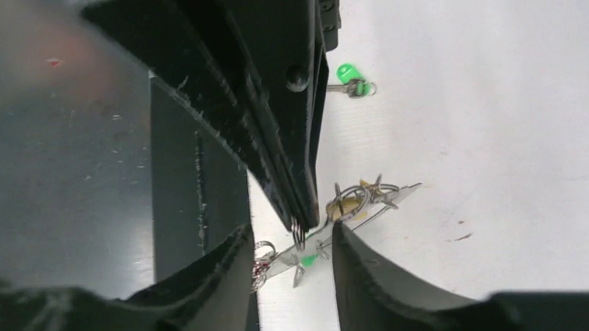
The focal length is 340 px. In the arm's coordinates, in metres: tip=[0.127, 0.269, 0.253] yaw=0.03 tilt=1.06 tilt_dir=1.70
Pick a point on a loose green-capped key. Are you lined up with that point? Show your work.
Loose green-capped key: at (347, 76)
Spot straight below the gripper: (295, 230)
Gap right in the picture ≈ 0.026 m
Gap up in the picture ≈ 0.194 m
Picture right, in the arm's axes = (cos(yaw), sin(yaw)) = (cos(0.03), sin(0.03)) = (1.000, 0.030)
Picture up, in the arm's axes = (-sin(yaw), cos(yaw)) = (-0.030, 1.000)
Move = gap right · picture right + gap up · picture up = 0.026 · (1.000, 0.030) + 0.194 · (-0.030, 1.000) = (0.020, 0.195) m
Target = tip + move = (0.127, 0.269) + (0.020, 0.195) = (0.147, 0.464) m
Distance to move = √(0.020² + 0.195²) = 0.196 m
Lined up (within 0.02 m)? 0.196 ≥ 0.02, so no
